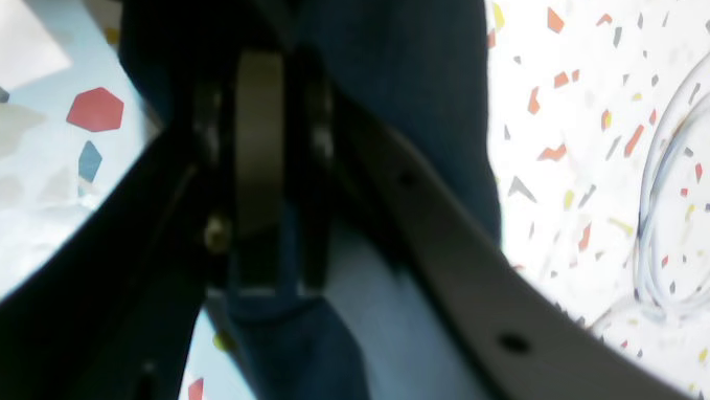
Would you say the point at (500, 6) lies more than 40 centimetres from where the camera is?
no
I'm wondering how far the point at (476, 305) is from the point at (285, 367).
Estimated: 14 centimetres.
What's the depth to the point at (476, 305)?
Around 7 centimetres.
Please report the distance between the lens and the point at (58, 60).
About 13 centimetres from the camera.
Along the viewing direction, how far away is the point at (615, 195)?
I'd say 33 centimetres.
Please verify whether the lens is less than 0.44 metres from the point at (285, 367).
yes
